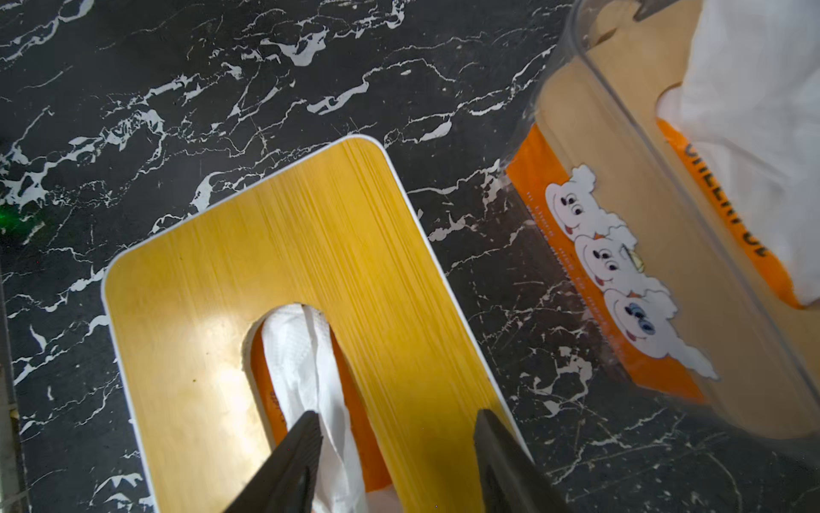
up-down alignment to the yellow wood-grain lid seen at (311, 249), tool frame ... Up 4.0 cm.
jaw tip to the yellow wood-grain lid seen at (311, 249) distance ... 6.8 cm.
